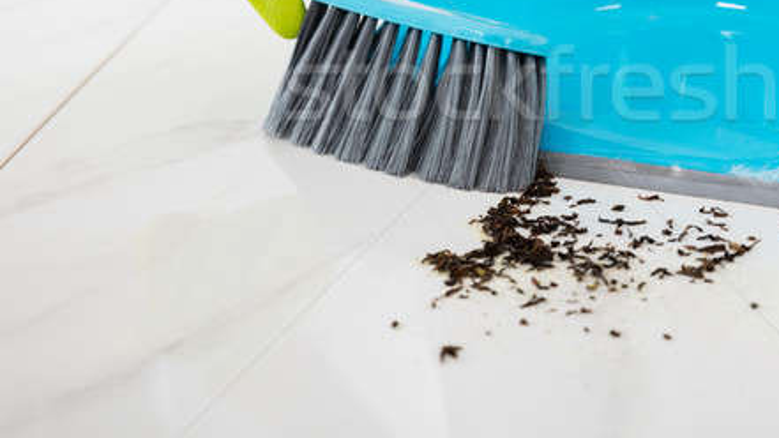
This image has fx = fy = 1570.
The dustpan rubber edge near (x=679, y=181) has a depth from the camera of 680 millimeters.
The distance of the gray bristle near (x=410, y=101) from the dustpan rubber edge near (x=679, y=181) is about 132 millimeters.
